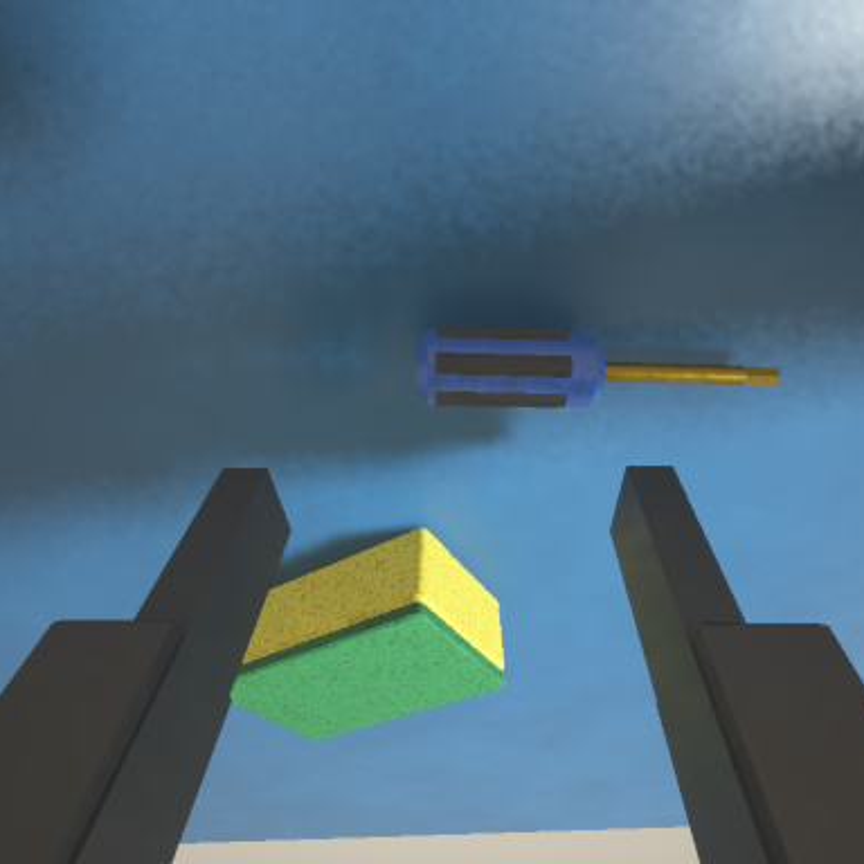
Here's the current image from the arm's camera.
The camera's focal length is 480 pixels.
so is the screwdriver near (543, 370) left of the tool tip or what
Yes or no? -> No
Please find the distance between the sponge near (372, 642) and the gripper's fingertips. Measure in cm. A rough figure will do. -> Roughly 8 centimeters
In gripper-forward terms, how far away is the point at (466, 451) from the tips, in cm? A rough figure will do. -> Roughly 4 centimeters
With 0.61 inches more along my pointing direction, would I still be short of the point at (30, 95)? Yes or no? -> Yes
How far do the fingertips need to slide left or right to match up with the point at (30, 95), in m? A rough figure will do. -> Left 0.09 meters
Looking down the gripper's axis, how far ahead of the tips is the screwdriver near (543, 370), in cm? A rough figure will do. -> Roughly 2 centimeters
